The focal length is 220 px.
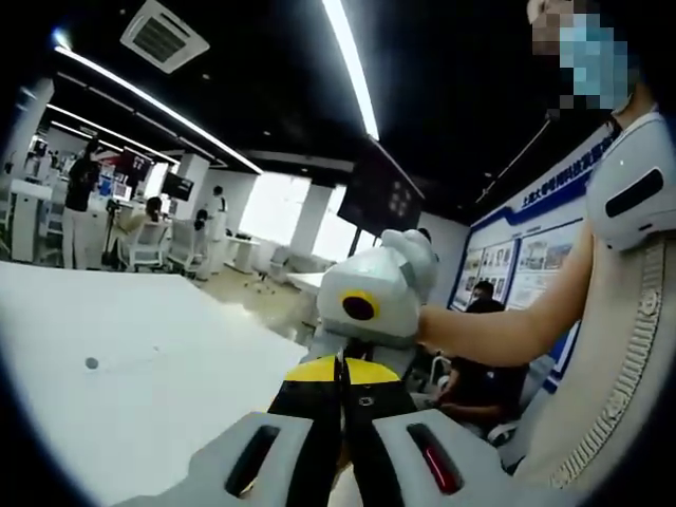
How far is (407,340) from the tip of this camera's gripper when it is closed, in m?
0.060

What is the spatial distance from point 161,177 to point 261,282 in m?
4.286

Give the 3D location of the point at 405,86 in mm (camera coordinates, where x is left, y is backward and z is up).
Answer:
(-632, -1709, 1678)

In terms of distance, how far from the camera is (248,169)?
17.832 ft

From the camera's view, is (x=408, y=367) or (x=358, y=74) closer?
(x=408, y=367)

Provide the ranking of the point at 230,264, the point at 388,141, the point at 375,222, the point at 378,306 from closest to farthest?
the point at 378,306 → the point at 375,222 → the point at 388,141 → the point at 230,264

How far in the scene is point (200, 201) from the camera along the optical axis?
5542 millimetres

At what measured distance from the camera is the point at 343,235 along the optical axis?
16.591 feet

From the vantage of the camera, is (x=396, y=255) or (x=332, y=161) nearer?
(x=396, y=255)

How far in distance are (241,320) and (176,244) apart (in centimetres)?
256.6

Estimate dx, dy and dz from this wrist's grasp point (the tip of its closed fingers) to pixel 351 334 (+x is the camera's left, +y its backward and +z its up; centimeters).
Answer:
(-1.0, -4.5, -1.3)

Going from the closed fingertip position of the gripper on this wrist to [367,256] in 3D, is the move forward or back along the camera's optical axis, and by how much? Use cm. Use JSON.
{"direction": "forward", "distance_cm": 3.4}

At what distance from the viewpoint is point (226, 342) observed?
0.624 meters

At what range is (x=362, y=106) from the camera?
1.841m

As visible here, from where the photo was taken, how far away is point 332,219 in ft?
16.825

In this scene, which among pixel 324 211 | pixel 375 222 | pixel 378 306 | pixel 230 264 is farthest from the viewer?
pixel 324 211

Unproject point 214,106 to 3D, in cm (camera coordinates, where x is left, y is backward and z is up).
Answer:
(219.5, -277.0, 255.2)

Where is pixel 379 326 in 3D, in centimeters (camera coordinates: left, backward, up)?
(-2.7, -15.0, -5.1)

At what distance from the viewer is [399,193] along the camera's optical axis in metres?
1.032

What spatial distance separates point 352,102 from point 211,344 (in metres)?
2.924

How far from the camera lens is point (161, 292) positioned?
2.373 feet

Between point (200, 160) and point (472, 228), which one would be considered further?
point (200, 160)

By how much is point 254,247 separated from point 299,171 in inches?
84.56

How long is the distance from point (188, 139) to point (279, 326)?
506.9 cm

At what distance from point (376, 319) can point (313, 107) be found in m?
3.304

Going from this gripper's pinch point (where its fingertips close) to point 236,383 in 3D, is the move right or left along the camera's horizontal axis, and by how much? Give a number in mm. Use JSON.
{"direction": "left", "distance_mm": 266}

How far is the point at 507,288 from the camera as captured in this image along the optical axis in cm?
195.6
